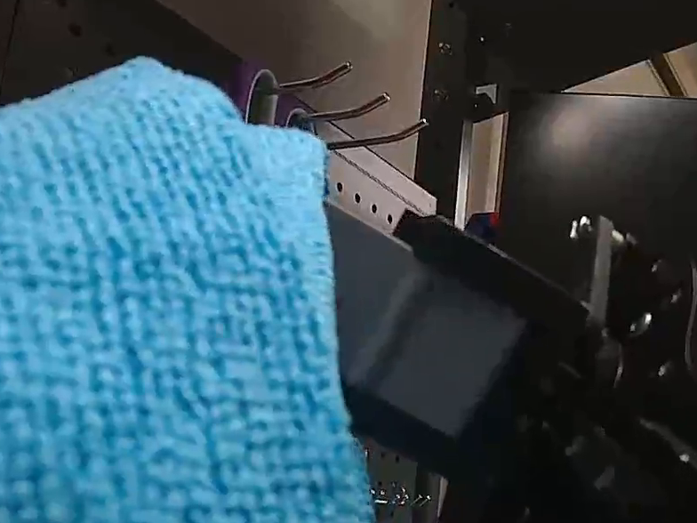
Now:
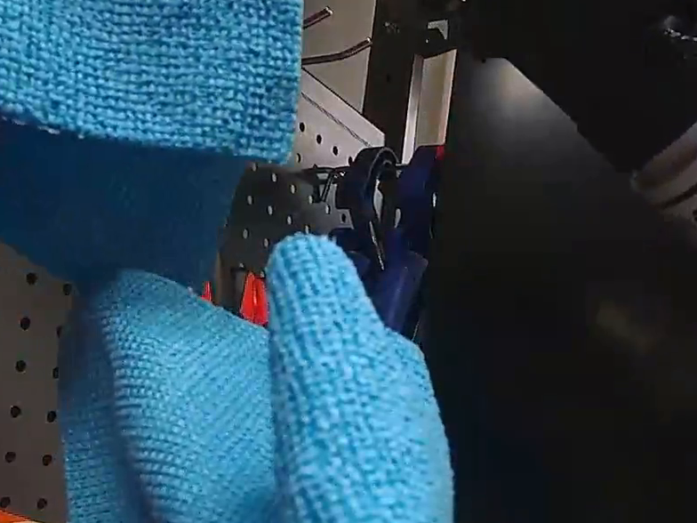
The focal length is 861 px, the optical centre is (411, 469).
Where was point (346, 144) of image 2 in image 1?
[397, 210]
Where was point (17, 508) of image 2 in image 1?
out of view
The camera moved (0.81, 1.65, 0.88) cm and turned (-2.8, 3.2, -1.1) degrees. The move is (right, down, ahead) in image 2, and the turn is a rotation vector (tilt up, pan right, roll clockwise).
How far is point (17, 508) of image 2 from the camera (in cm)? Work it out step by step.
In image 1: out of view, so can't triangulate
Depth ≈ 47.3 cm
